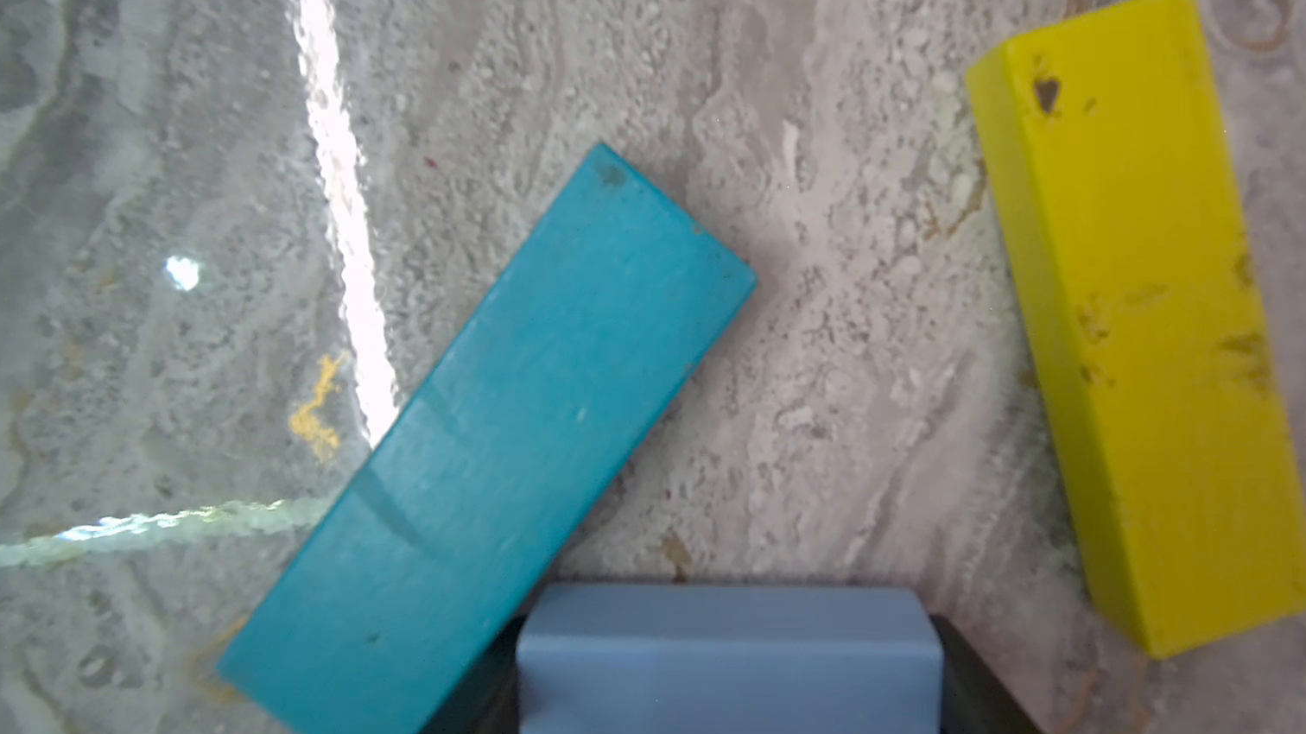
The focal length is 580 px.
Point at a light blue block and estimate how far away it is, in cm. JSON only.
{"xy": [621, 289], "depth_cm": 8.1}
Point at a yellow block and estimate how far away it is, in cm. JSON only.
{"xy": [1093, 98], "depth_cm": 8.2}
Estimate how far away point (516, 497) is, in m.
0.083
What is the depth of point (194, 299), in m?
0.094
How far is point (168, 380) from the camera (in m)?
0.094
